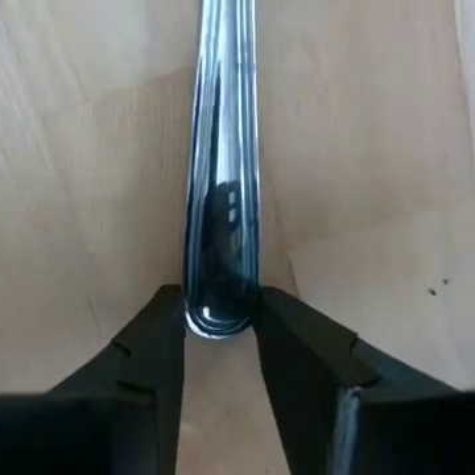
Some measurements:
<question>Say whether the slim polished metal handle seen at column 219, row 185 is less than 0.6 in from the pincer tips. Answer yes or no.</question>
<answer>No</answer>
